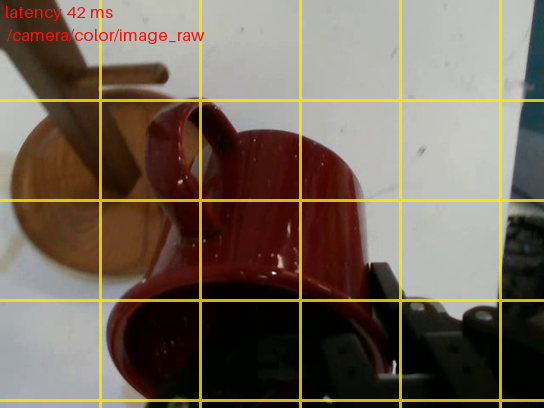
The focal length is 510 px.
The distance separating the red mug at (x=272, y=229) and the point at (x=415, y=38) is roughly 363mm.
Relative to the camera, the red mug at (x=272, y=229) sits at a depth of 141mm.
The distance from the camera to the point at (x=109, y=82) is 238mm.
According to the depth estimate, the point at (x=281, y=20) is 455mm from the camera.
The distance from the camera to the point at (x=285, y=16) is 457mm.
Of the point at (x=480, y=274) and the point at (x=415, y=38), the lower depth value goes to the point at (x=480, y=274).
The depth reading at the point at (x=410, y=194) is 386mm.
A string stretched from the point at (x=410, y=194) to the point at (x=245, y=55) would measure 181mm.
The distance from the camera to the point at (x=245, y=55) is 439mm.
